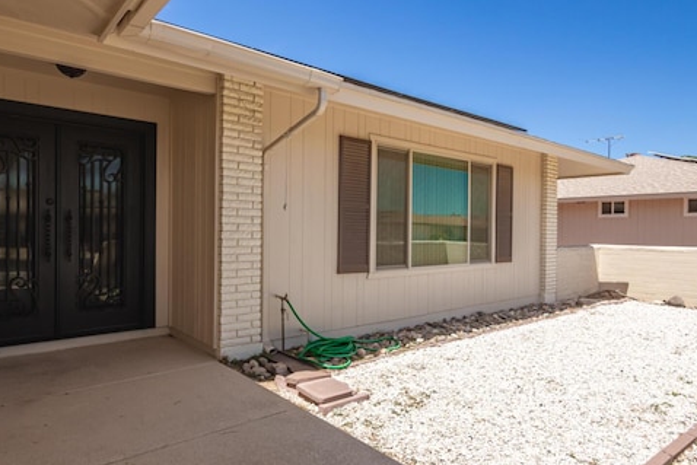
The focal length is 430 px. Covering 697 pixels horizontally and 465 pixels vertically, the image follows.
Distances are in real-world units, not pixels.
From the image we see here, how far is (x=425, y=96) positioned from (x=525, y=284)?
11.8 feet

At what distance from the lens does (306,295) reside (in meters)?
4.55

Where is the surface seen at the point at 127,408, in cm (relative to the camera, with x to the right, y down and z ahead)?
(-140, 112, 277)

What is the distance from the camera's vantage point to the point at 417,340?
4925 mm

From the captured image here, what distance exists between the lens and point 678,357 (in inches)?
176

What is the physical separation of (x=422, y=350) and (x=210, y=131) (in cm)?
300

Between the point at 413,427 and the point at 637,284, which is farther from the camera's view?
the point at 637,284

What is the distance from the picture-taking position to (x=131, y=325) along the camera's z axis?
172 inches

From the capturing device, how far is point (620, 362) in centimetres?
428

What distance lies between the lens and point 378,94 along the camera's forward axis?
14.3 ft

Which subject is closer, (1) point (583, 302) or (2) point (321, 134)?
(2) point (321, 134)

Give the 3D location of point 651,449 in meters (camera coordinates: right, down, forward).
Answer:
(1.79, 1.28, 2.51)

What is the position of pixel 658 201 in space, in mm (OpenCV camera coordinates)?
(9139, -897, 12625)

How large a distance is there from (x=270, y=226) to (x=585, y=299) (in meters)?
6.96

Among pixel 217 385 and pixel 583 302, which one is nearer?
pixel 217 385

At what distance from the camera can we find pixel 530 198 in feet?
24.0

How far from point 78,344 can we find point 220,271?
1.54 m

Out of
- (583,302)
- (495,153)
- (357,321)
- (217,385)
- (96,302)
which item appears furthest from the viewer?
(583,302)

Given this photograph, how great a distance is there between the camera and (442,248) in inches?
235

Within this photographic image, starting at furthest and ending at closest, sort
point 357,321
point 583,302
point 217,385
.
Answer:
point 583,302 > point 357,321 > point 217,385

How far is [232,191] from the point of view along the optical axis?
385 centimetres

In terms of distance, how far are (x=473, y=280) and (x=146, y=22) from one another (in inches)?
205

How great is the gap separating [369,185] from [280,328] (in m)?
1.90
